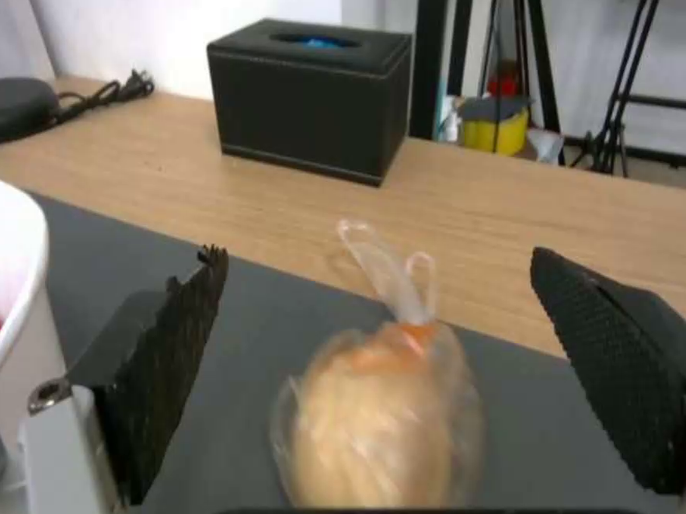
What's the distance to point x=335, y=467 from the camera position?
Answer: 14.3 cm.
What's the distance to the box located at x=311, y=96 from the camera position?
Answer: 37.2 cm.
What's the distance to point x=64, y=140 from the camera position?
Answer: 44.2 cm.
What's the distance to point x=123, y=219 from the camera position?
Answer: 33.3 cm.
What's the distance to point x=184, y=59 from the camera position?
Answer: 56.6 cm.
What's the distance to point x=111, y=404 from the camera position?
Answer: 7.1 cm.
